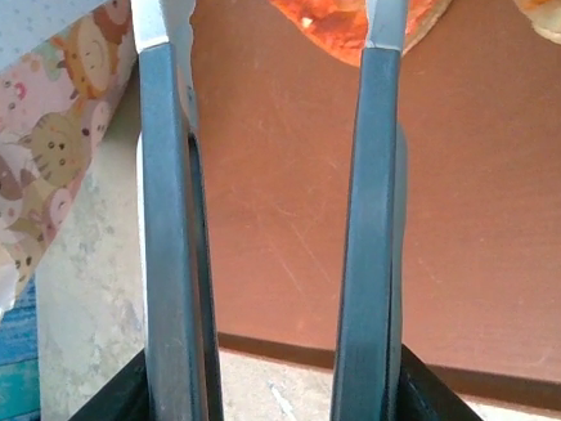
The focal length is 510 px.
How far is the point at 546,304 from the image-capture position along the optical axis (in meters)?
0.20

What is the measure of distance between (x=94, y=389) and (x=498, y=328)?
486 mm

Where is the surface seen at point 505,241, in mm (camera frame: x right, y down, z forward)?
(93, 13, 212)

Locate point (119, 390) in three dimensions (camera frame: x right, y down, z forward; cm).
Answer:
(-2.4, 2.6, 7.3)

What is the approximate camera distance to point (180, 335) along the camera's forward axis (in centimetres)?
7.9

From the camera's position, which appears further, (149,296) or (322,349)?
(322,349)

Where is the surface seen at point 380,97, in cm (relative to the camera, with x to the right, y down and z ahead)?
(1.7, -2.0, 8.7)

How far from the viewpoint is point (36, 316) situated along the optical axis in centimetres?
78.4

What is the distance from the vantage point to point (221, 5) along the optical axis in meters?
0.35

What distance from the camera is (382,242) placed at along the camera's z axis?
0.268 ft

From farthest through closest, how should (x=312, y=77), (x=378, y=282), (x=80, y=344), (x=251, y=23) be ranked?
(x=80, y=344) → (x=251, y=23) → (x=312, y=77) → (x=378, y=282)

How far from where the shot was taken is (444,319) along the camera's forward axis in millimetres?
235

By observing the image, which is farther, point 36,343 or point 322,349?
point 36,343

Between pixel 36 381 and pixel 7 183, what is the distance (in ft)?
2.04

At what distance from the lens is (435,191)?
0.23m

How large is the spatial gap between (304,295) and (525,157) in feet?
0.49

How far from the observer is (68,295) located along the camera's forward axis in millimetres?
617

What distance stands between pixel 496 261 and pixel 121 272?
1.249ft

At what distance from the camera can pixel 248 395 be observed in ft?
1.15

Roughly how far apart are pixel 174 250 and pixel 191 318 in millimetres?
11

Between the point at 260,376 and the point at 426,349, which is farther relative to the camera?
the point at 260,376

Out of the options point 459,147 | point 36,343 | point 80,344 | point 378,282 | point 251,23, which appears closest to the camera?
point 378,282
